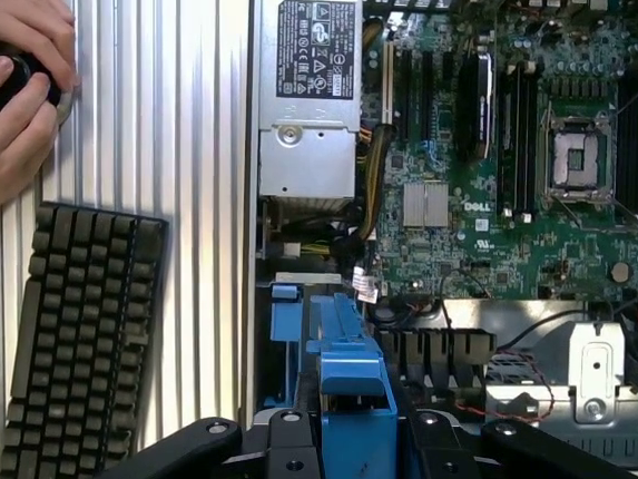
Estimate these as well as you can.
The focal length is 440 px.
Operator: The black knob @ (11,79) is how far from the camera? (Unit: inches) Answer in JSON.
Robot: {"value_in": 16.0}
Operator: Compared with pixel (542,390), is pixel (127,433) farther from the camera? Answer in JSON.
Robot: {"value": true}
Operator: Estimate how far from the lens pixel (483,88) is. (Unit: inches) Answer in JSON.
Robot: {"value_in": 14.7}
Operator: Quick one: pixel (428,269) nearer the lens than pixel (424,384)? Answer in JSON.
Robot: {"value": false}
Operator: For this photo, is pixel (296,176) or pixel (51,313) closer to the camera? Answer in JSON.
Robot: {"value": "pixel (296,176)"}
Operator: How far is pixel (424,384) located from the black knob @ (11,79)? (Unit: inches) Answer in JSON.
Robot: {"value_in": 18.2}
